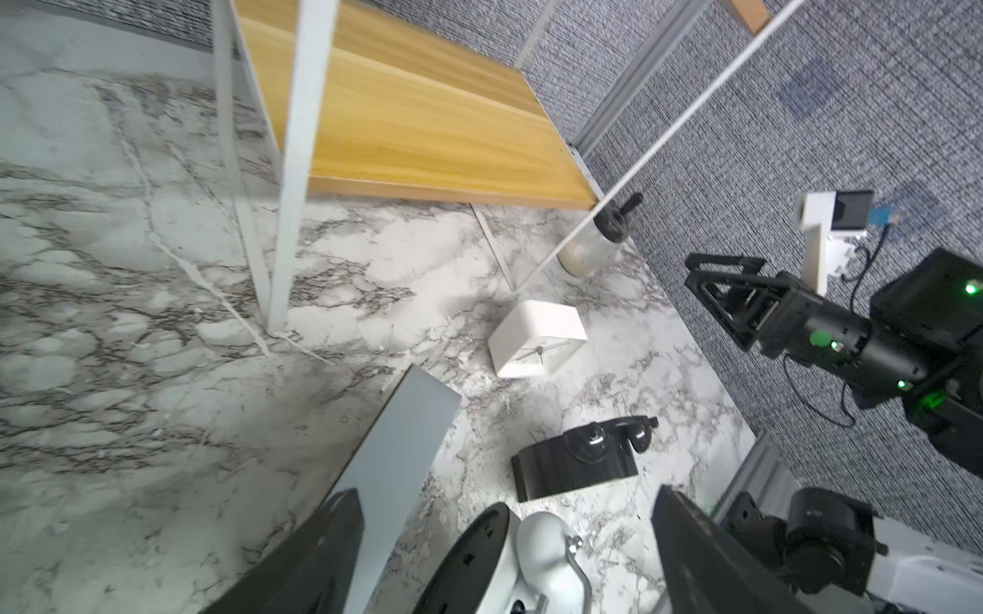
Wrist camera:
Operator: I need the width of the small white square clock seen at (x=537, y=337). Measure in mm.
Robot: about 102 millimeters
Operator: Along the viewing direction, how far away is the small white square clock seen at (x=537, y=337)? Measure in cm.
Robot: about 33.0 centimeters
